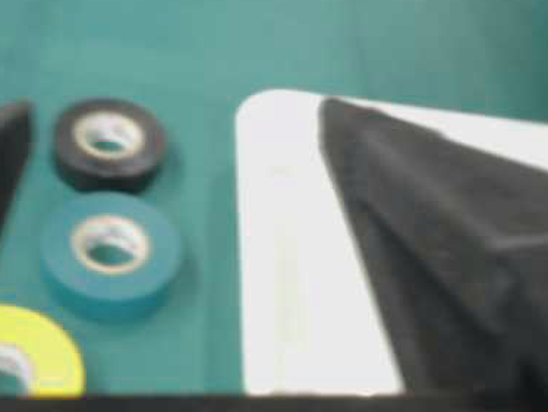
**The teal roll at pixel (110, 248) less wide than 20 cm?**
yes

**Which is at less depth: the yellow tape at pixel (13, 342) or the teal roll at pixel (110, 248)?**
the yellow tape

